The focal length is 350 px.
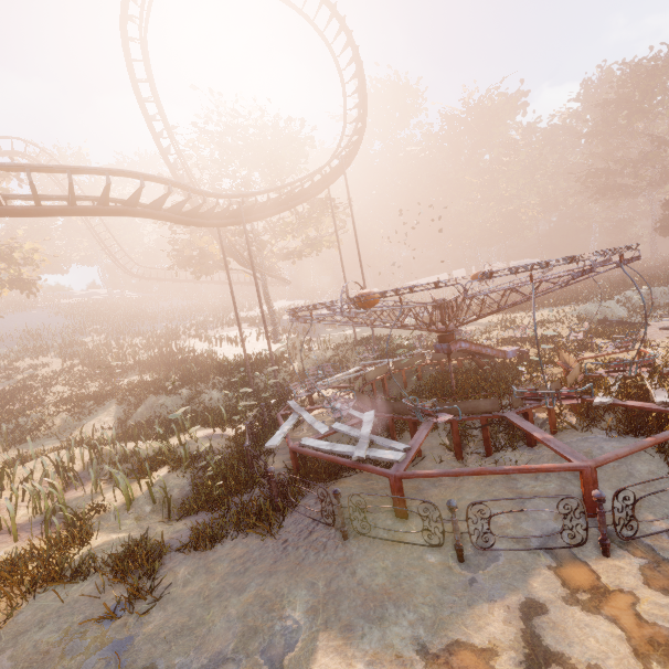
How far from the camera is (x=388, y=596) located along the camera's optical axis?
5006mm

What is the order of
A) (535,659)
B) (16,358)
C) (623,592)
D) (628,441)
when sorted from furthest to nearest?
(16,358) → (628,441) → (623,592) → (535,659)

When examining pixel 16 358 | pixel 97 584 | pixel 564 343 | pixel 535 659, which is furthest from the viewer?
pixel 16 358

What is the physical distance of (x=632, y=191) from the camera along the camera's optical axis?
155 feet

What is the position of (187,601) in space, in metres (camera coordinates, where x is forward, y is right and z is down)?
(5.60, -2.33, 4.23)

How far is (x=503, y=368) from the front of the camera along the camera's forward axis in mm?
14044

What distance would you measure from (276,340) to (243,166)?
14.7 meters

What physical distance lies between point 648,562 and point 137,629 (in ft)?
24.0

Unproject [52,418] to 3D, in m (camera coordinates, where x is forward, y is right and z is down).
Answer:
(17.58, -13.96, 4.19)

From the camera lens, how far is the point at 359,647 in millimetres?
4352

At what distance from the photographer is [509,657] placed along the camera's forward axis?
3.94m

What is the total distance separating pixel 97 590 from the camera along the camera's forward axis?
19.8ft

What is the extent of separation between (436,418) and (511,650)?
350cm

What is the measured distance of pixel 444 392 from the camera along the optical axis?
39.6ft

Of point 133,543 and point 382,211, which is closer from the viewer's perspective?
point 133,543

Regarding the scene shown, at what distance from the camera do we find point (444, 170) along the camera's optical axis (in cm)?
7252

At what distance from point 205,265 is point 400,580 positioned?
3025 cm

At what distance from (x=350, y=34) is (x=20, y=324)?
1797 inches

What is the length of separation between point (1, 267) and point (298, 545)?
34.8 m

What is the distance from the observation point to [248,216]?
18.0m

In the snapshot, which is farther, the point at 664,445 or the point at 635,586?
the point at 664,445

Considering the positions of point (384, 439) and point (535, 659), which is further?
point (384, 439)

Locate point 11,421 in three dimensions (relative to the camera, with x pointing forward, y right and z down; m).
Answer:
(17.71, -16.09, 4.32)
